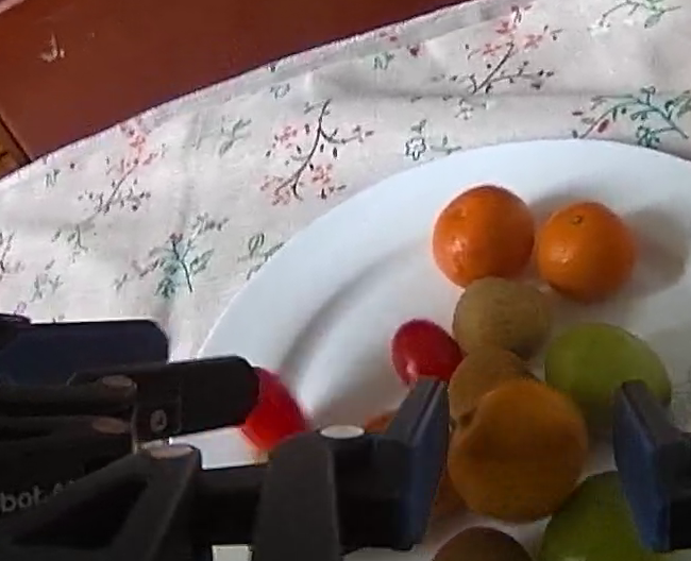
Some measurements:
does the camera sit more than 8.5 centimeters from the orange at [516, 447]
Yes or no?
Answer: yes
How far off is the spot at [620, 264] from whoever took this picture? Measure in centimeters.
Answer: 21.9 centimeters
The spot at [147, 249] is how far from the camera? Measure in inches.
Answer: 13.9 inches
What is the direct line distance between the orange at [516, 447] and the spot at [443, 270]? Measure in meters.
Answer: 0.087 meters
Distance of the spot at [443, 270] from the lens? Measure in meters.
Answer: 0.250 meters
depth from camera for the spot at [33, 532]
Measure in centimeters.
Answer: 7.7 centimeters
